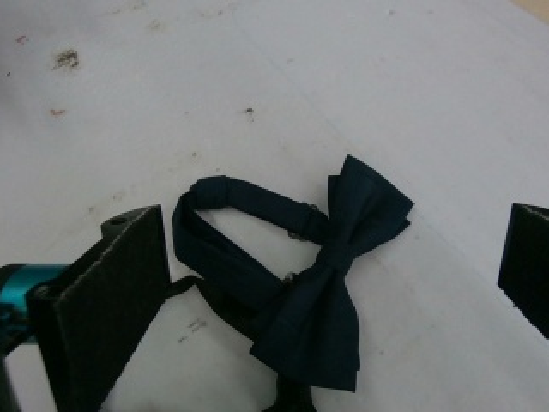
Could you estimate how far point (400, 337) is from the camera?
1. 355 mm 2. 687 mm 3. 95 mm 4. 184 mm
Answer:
4
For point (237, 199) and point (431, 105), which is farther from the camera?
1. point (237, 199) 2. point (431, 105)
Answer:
2
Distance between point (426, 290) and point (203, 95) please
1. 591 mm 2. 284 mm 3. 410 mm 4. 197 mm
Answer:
4
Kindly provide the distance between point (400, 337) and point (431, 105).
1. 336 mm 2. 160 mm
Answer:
2
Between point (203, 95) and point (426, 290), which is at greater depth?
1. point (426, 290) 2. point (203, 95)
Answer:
2
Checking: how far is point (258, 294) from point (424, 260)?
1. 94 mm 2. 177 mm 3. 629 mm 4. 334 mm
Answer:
1
